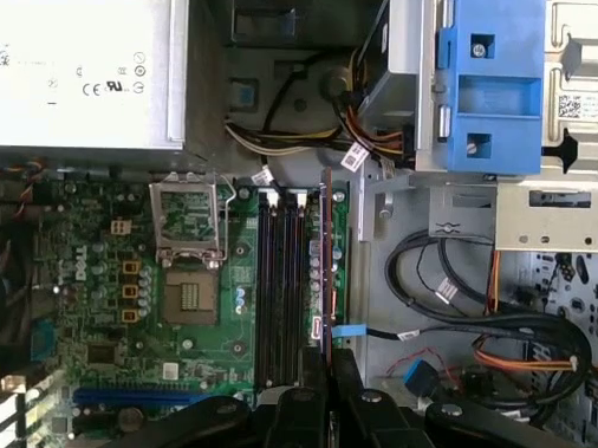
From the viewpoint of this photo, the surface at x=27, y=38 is 20.8 cm away.
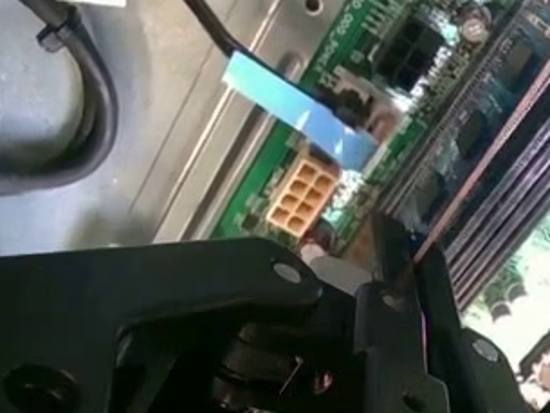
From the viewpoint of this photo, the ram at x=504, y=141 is 16.3 cm away.
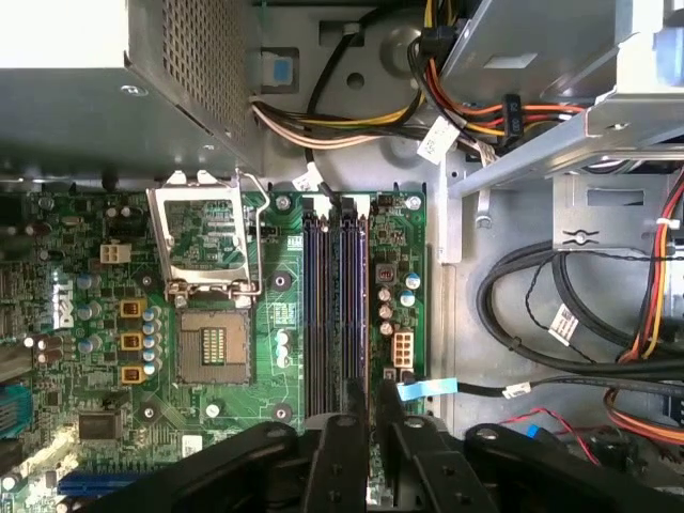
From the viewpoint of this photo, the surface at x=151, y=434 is 23.7 cm away.
